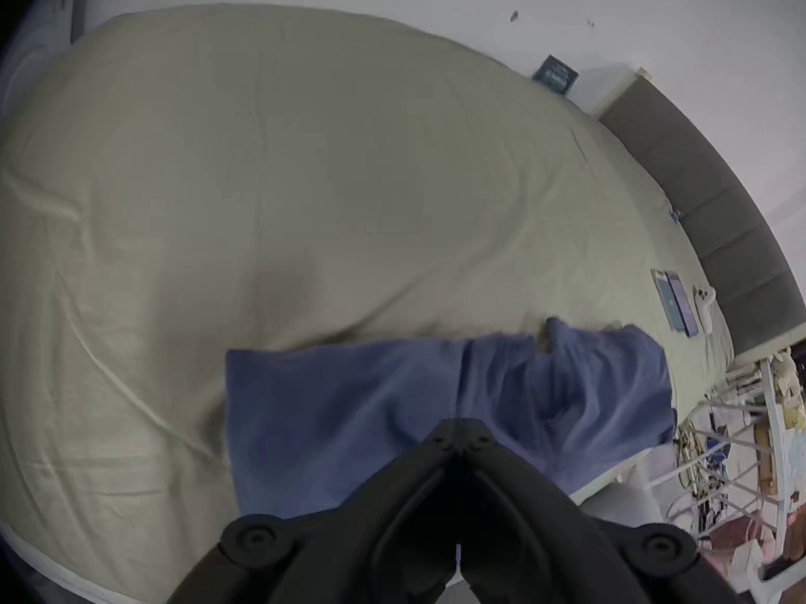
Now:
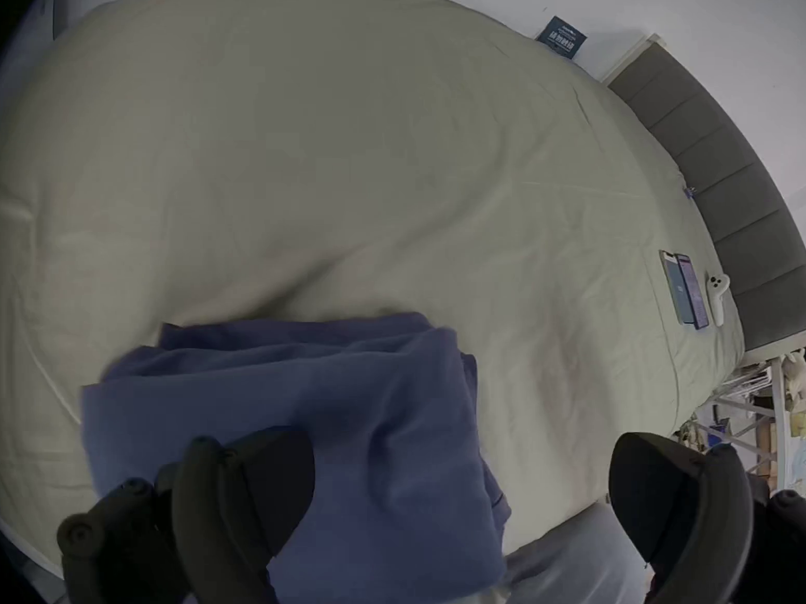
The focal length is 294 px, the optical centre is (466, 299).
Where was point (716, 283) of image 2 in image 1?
[703, 295]
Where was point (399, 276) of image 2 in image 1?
[466, 295]
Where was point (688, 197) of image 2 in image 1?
[674, 221]
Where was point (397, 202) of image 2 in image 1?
[457, 238]
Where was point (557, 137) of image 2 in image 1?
[562, 177]
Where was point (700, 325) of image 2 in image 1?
[691, 333]
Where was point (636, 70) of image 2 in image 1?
[624, 103]
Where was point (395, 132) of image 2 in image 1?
[445, 179]
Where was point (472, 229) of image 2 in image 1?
[510, 259]
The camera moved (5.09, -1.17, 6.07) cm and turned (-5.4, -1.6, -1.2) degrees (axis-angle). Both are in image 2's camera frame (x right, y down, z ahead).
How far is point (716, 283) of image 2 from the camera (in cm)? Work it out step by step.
Same point in image 1: (703, 295)
Lens distortion: too large to triangulate
Estimated depth ≈ 54.8 cm
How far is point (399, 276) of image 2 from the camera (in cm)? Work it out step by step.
Same point in image 1: (466, 295)
Lens distortion: small
With the camera's turn undone = (466, 295) rotated by (5.4, 1.6, 1.2) degrees = (475, 267)
Disparity in x = 475 - 399 = 76 px
Pixels from centre = 475 - 466 = 9 px
Depth = (focal length × move right - pixels from centre × move ahead) / disparity = (294 × 5.09 - 9 × 6.07) / 76 = (1496.46 - 54.63) / 76 = 1441.83 / 76 = 19.0 cm
